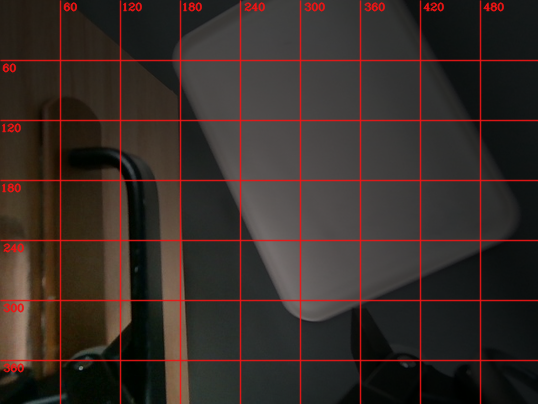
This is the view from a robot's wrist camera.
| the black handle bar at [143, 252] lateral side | left |
